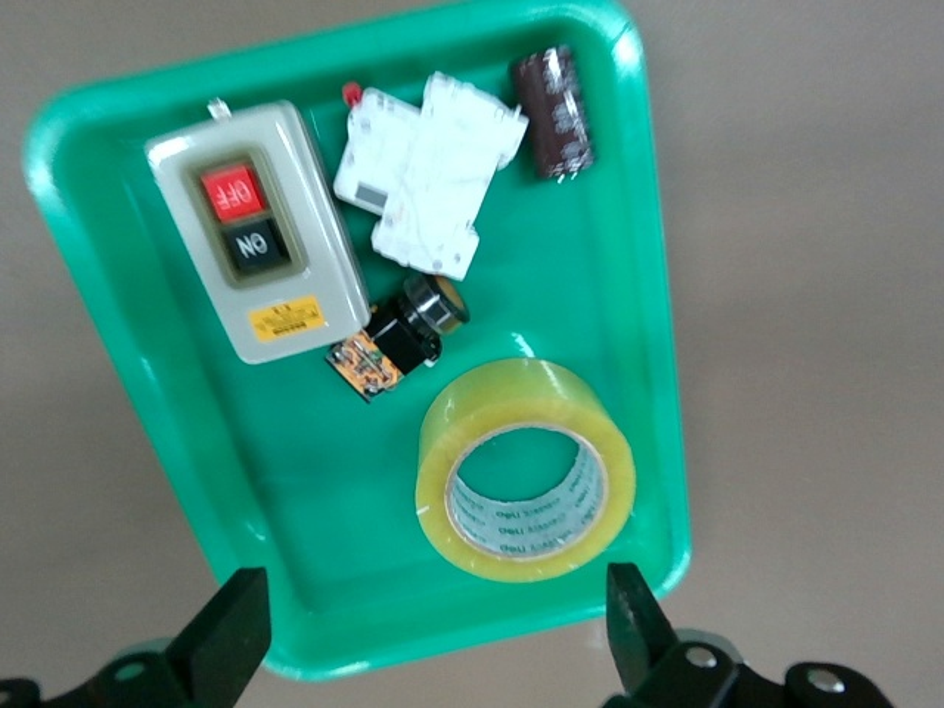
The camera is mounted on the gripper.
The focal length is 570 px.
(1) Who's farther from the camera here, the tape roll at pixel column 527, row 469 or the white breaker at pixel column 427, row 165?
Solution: My answer is the tape roll.
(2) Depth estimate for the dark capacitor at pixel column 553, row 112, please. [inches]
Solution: The camera is 9.6 inches from the dark capacitor at pixel column 553, row 112.
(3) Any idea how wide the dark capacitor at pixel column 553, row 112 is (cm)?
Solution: About 2.3 centimetres across.
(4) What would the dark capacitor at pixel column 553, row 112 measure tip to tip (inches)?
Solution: Roughly 2.0 inches at its longest.
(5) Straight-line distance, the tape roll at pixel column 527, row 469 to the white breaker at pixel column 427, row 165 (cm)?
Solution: It comes to 18.3 centimetres.
